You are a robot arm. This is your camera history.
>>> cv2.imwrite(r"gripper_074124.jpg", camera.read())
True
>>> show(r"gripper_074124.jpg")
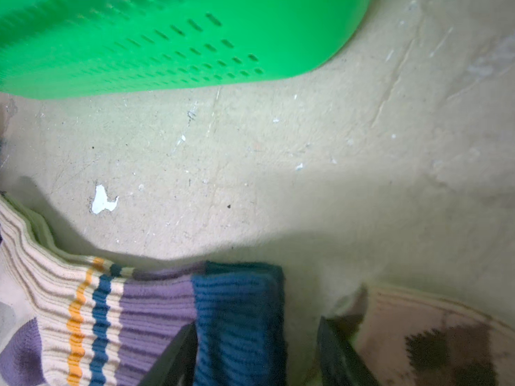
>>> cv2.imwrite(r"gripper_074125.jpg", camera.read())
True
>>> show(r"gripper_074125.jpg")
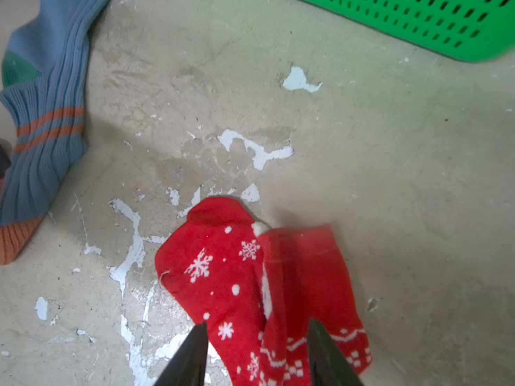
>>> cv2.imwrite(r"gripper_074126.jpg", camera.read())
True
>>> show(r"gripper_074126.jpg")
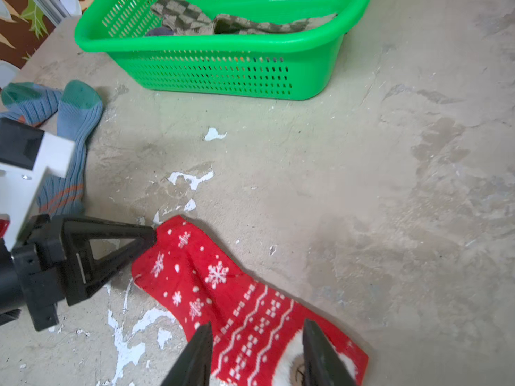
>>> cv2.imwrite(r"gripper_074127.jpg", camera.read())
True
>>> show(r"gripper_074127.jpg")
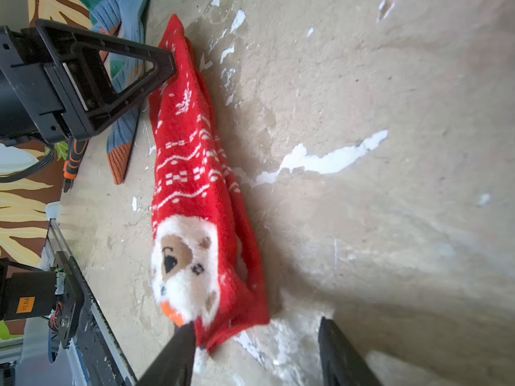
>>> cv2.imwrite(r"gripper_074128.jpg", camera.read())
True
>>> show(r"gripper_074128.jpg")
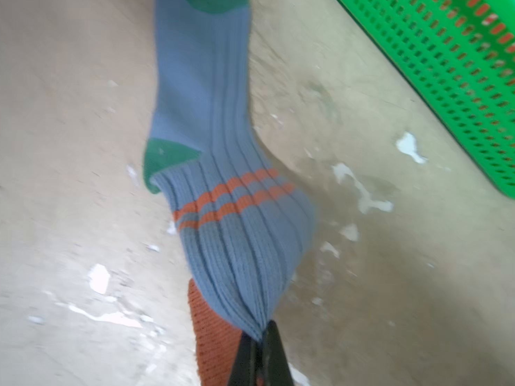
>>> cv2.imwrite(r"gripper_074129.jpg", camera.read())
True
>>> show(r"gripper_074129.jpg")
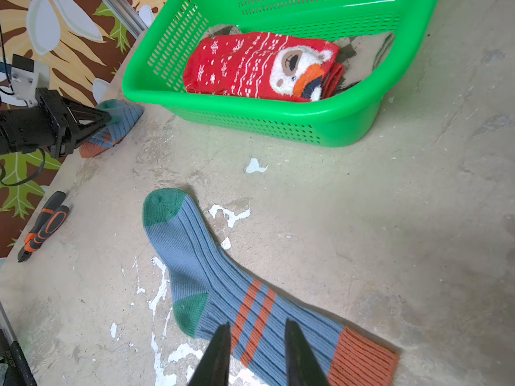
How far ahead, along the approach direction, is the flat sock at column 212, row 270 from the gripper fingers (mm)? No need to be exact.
142 mm
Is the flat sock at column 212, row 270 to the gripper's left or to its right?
left
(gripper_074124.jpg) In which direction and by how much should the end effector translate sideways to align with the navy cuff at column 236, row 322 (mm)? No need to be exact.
9 mm left
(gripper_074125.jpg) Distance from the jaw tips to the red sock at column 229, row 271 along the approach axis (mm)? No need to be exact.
68 mm
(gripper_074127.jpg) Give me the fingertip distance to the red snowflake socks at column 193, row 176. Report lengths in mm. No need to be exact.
87 mm
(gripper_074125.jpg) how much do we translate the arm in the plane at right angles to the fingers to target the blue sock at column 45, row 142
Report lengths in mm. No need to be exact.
181 mm left, 43 mm up
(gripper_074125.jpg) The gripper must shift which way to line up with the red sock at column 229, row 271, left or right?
left
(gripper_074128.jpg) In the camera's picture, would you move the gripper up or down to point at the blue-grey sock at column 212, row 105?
up
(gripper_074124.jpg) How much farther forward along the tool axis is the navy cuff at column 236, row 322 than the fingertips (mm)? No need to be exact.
7 mm
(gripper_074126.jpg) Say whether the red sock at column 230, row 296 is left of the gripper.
yep
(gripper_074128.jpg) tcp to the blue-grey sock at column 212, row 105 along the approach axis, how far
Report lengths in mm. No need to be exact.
134 mm
